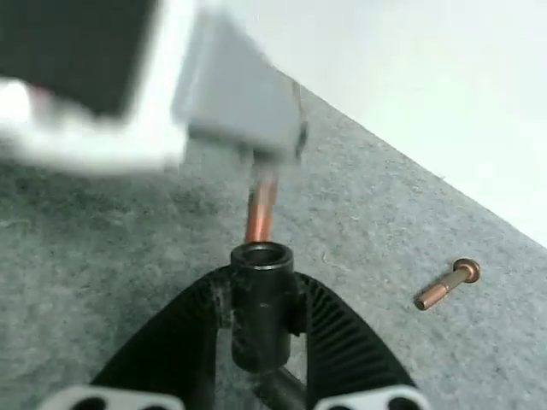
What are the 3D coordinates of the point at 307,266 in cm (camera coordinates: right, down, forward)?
(1.5, 4.1, 25.6)

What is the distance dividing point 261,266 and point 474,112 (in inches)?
14.95

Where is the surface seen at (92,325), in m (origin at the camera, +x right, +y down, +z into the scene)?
(-0.088, 0.055, 0.178)

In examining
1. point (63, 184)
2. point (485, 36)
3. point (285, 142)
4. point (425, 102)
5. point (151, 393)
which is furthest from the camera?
point (425, 102)

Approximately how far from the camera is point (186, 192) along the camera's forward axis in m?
0.27

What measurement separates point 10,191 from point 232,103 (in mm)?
199

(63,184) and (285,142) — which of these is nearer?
(285,142)

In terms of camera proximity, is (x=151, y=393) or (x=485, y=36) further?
(x=485, y=36)

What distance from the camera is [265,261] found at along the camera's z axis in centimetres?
12.1

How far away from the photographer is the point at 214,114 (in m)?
0.08

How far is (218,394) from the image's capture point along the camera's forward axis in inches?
6.83

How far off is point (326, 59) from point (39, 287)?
0.44 metres

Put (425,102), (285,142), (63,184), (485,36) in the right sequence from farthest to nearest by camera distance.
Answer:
(425,102)
(485,36)
(63,184)
(285,142)

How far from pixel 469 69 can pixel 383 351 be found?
0.39m

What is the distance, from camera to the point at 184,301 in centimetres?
10.6

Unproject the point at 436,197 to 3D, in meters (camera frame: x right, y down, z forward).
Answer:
(0.158, -0.008, 0.401)

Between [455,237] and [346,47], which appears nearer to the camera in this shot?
[455,237]

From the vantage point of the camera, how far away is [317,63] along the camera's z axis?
525 millimetres

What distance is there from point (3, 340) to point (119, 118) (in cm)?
14.6

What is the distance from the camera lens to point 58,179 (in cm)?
24.2

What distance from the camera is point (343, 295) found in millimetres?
247

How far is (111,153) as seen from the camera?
2.77 inches

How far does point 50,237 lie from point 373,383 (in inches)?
7.57
